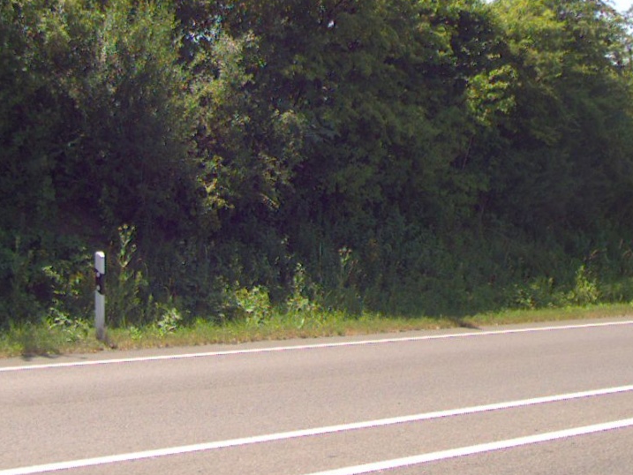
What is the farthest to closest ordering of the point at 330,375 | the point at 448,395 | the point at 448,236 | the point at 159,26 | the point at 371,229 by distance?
the point at 448,236 → the point at 371,229 → the point at 159,26 → the point at 330,375 → the point at 448,395

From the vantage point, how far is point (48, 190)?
14207 millimetres

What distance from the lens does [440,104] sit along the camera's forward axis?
1960 centimetres

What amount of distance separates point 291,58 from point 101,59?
472 centimetres

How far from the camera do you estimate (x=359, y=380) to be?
8316 millimetres

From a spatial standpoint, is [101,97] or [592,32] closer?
[101,97]

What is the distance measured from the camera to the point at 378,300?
49.7 ft

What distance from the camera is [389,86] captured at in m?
18.9

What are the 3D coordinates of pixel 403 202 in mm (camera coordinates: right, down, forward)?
(1836, -724, 19201)

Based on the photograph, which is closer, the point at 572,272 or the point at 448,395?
the point at 448,395

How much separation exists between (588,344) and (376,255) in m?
6.32

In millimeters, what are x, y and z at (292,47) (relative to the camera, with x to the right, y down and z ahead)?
(-511, -3734, 17781)

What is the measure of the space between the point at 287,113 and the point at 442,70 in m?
6.72

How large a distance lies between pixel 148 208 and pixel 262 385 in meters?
7.44

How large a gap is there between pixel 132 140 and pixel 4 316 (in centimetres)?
372

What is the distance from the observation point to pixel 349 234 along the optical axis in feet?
56.8

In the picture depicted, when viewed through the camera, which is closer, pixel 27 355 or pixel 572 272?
pixel 27 355

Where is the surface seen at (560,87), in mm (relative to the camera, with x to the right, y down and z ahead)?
(6046, -3626, 22655)

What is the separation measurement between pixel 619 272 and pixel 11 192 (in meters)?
13.7

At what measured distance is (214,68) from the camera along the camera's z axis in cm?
1812

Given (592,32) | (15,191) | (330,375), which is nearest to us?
(330,375)

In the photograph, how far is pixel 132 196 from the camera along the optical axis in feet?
48.8

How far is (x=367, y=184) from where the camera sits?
1783 centimetres
